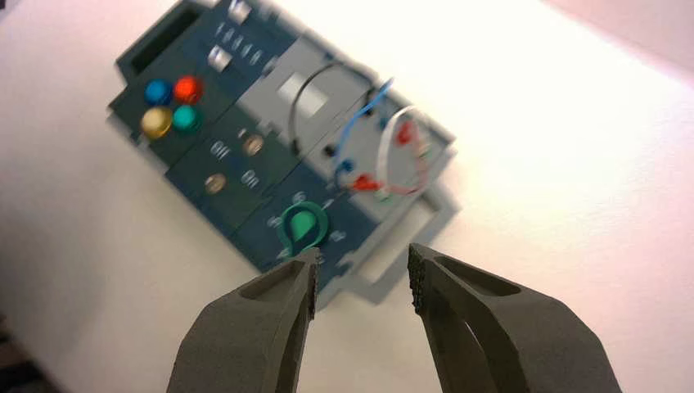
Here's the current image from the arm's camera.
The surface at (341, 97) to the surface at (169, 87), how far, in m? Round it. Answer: 0.19 meters
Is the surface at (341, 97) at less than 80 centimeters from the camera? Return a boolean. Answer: true
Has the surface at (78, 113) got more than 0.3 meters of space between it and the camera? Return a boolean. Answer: true
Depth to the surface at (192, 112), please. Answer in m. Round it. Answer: 0.36 meters
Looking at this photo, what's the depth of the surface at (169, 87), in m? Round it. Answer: 0.38 meters
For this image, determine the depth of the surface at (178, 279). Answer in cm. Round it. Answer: 42 centimeters
